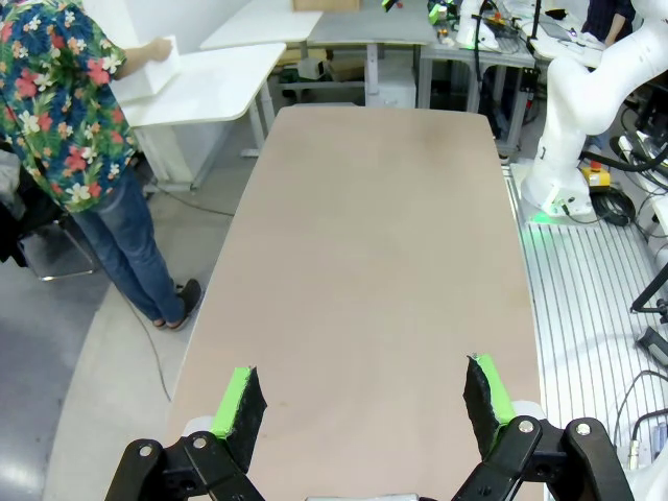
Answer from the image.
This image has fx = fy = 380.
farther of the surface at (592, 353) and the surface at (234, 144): surface at (234, 144)
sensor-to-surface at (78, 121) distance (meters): 0.83
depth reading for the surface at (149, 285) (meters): 1.40
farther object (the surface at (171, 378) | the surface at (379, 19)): surface at (379, 19)
